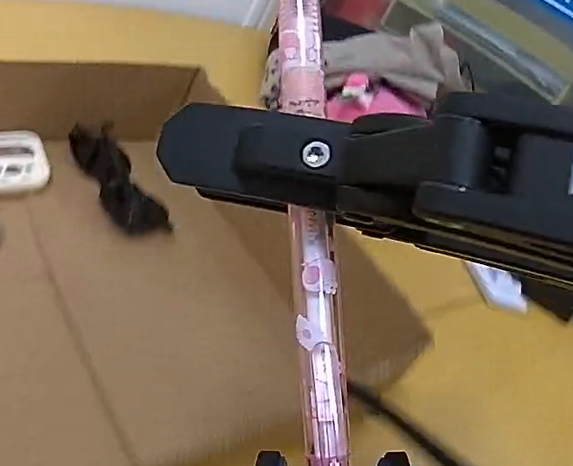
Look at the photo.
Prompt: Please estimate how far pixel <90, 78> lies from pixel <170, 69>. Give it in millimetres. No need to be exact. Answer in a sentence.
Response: Pixel <90, 78> and pixel <170, 69> are 79 mm apart.

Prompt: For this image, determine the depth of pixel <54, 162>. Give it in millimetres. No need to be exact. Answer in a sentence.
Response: From the lens, pixel <54, 162> is about 426 mm away.

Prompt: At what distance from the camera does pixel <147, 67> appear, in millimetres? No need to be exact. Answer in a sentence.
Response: In this image, the depth of pixel <147, 67> is roughly 460 mm.

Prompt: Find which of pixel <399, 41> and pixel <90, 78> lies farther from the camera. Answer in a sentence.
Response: Given pixel <399, 41> and pixel <90, 78>, the farther one from the lens is pixel <399, 41>.

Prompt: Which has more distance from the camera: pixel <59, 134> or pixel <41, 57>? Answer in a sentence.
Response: Of pixel <41, 57> and pixel <59, 134>, the more distant from the viewpoint is pixel <41, 57>.

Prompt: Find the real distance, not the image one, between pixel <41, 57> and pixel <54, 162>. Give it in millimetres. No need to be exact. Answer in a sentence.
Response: Between pixel <41, 57> and pixel <54, 162>, the distance is 266 mm.

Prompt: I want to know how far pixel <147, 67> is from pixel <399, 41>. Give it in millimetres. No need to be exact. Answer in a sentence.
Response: The vector from pixel <147, 67> to pixel <399, 41> has a length of 389 mm.

